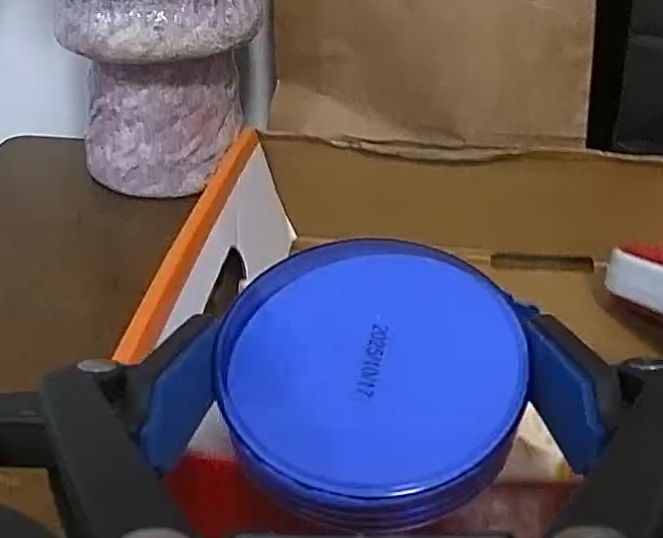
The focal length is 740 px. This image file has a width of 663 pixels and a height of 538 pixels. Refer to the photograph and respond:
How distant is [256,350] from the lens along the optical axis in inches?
5.86

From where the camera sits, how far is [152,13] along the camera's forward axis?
1.259 ft

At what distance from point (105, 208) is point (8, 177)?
0.093 meters

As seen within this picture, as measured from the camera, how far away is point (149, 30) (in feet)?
1.270

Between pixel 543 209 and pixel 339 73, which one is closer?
pixel 543 209

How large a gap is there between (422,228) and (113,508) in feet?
1.111

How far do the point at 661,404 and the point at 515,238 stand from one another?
311 millimetres

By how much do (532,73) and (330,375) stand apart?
330 millimetres

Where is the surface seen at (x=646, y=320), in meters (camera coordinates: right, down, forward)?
(0.157, 0.030, 0.350)

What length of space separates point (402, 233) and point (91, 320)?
6.69 inches

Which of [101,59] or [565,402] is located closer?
[565,402]

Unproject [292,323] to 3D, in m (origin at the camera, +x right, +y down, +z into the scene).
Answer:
(-0.008, 0.011, 0.152)

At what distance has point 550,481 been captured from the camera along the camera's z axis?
0.177 meters

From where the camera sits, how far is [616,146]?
1.320 ft

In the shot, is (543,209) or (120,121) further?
(120,121)

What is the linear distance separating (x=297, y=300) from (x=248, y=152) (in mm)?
214

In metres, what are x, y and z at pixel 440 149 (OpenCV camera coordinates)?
(0.056, -0.061, 0.375)

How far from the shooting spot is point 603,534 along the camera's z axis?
65mm

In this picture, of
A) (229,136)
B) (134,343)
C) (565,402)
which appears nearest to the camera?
(565,402)

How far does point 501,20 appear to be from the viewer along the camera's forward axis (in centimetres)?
40.9

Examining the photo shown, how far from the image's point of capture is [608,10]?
0.407 m

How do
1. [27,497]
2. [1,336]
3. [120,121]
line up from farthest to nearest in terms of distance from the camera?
1. [120,121]
2. [1,336]
3. [27,497]

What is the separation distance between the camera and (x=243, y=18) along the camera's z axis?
1.369 feet
